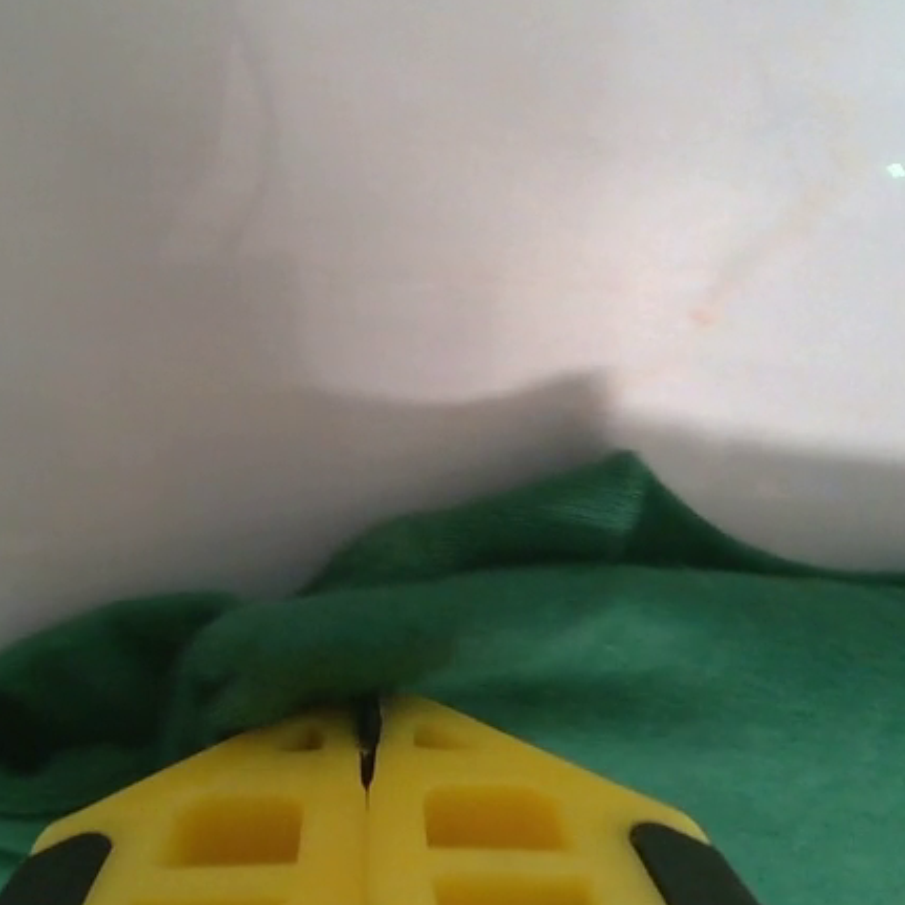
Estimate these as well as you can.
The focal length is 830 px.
Question: Please estimate the fingertips' distance from the green fabric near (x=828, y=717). (in cm)
Answer: 7 cm

